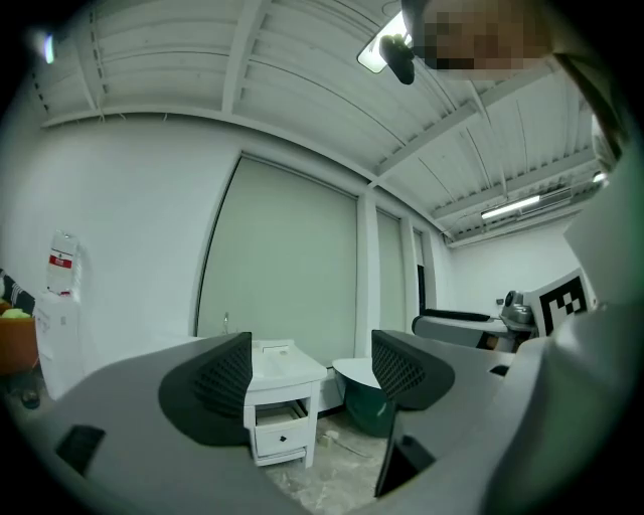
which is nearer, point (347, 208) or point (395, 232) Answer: Point (347, 208) is nearer the lens.
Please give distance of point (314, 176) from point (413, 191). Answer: Looks like 1.63 m.
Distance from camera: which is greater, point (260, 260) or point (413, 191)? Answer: Point (413, 191).
